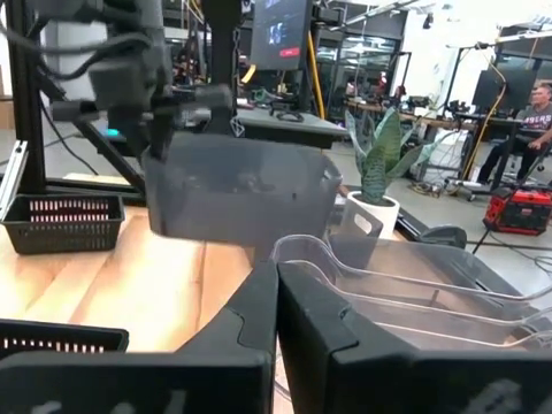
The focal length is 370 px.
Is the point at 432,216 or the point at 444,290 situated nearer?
the point at 444,290

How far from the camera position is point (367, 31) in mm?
4581

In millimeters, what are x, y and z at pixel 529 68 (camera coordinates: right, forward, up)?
(2233, 3465, 1225)

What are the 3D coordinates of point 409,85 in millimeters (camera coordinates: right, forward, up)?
(1606, 4637, 1464)

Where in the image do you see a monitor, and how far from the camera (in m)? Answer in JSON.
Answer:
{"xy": [280, 27], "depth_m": 1.136}

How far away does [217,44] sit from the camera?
23.68 inches

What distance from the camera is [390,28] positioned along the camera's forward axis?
455.7 centimetres

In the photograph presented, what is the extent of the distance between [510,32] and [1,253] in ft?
16.21

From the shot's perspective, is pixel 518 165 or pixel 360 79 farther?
pixel 360 79

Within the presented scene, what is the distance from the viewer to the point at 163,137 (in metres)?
0.38

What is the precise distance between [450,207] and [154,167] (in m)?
3.49

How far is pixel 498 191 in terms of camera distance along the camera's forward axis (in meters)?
3.23

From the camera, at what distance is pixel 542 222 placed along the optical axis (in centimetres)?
311.4

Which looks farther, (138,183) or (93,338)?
(138,183)

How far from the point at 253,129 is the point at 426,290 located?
2.233 feet

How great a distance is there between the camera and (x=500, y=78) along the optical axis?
3.56 metres

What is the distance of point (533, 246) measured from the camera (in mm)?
2948

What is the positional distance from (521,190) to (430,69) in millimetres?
1918
